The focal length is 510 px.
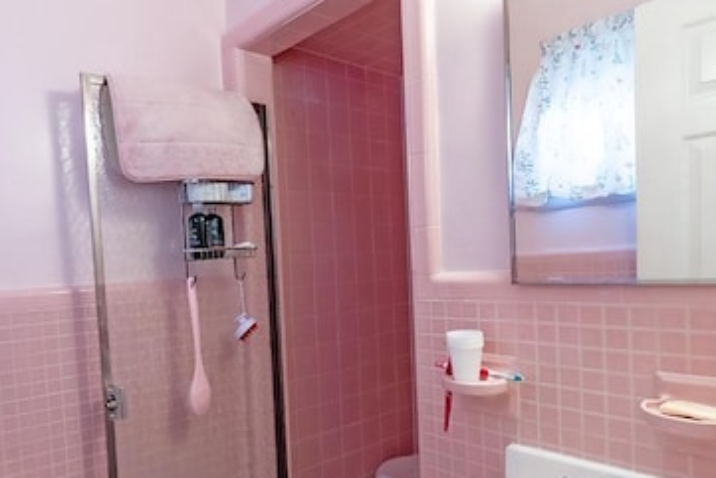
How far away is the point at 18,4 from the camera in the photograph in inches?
48.6

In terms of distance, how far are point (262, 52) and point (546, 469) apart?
1.41 meters

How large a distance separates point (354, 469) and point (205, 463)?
80 cm

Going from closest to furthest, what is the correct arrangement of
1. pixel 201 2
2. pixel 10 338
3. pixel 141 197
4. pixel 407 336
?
pixel 10 338
pixel 141 197
pixel 201 2
pixel 407 336

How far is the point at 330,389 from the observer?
1981mm

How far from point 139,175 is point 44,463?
0.79m

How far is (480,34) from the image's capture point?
1.12 meters

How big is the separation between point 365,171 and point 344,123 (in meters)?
0.22

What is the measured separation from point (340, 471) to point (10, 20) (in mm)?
1848

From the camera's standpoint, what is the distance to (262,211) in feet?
5.40

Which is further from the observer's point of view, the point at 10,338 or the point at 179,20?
the point at 179,20

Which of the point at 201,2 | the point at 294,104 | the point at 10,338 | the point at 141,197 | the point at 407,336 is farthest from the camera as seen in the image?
the point at 407,336

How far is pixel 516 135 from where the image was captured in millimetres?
1054

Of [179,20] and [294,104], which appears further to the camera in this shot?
[294,104]

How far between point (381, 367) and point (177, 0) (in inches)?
62.1

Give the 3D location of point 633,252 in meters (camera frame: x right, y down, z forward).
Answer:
(0.43, 0.03, 0.93)

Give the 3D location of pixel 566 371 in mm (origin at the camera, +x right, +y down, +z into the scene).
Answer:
(364, 246, 988)

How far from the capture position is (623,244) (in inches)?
37.1

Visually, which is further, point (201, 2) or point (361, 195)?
point (361, 195)

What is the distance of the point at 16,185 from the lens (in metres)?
1.19

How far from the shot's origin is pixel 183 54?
157cm

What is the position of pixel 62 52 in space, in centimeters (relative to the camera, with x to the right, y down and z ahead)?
(-79, -49, 130)

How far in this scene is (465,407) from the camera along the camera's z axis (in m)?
1.12
